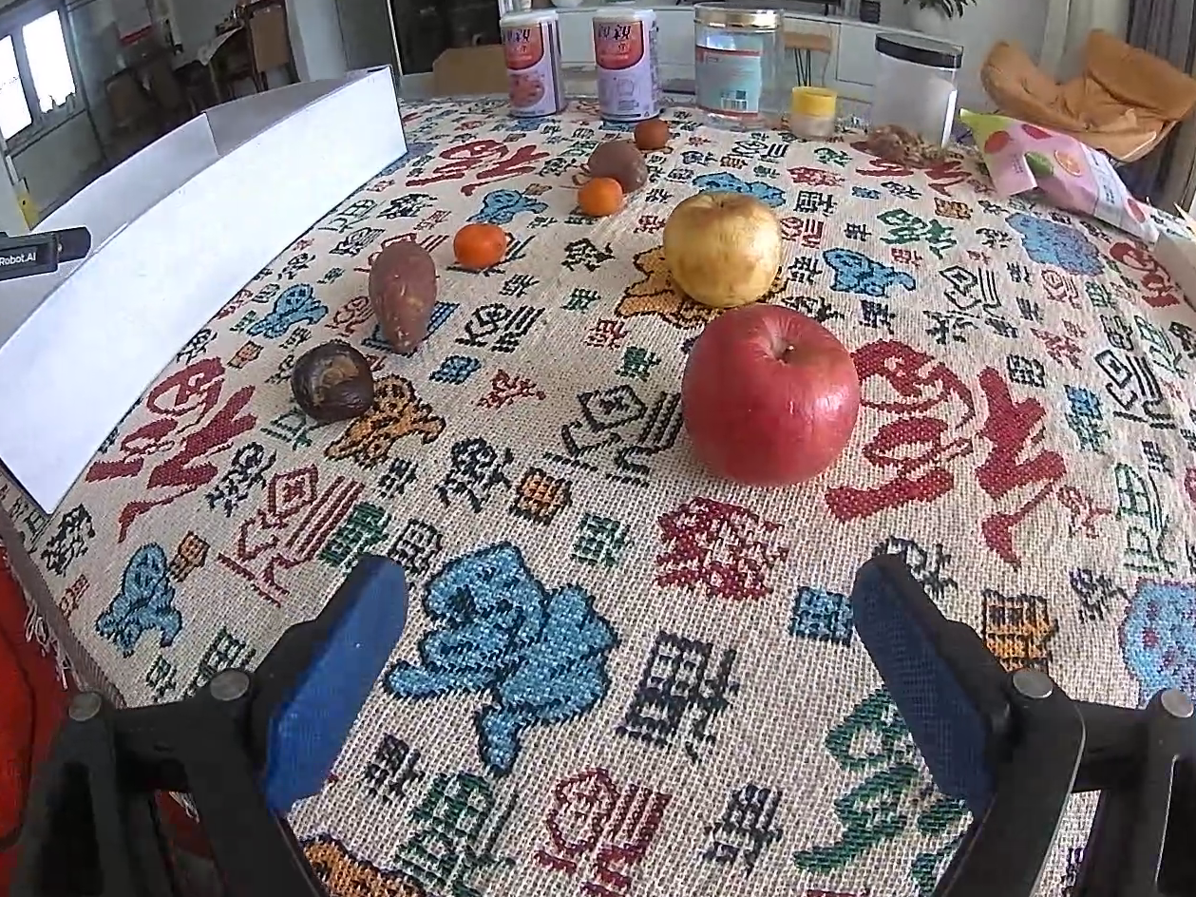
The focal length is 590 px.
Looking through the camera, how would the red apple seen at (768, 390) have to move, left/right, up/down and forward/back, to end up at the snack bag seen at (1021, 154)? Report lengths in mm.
293 millimeters right, 206 millimeters up, 202 millimeters forward
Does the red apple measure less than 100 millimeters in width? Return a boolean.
True
